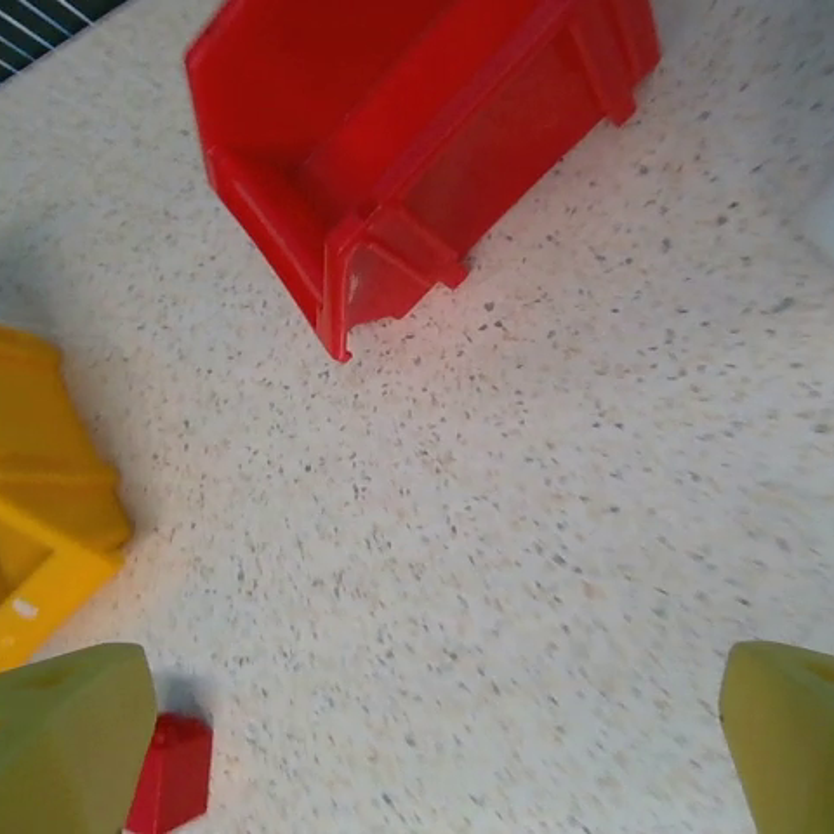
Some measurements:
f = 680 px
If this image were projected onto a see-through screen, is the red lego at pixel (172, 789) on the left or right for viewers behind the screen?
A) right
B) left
A
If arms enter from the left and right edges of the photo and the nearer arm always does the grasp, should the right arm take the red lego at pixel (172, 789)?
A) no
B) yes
A
